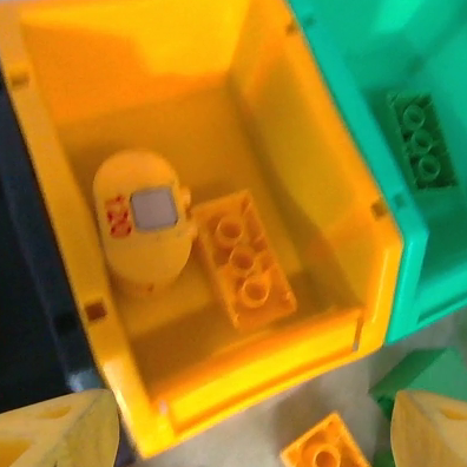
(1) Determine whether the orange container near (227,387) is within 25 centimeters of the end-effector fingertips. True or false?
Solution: true
